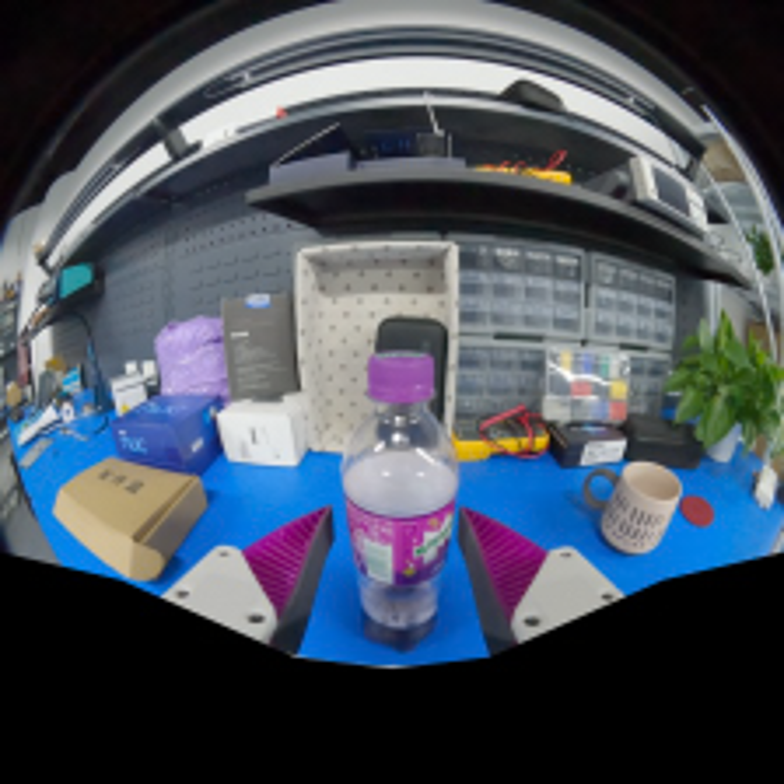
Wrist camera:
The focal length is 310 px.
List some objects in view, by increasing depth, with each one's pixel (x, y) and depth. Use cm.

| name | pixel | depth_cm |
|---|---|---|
| plastic bottle | [400, 477] | 12.9 |
| blue box | [162, 432] | 37.0 |
| white box | [250, 432] | 47.0 |
| dark gray box | [257, 330] | 50.7 |
| white polka dot bin | [341, 292] | 51.4 |
| purple plastic bag | [190, 355] | 52.1 |

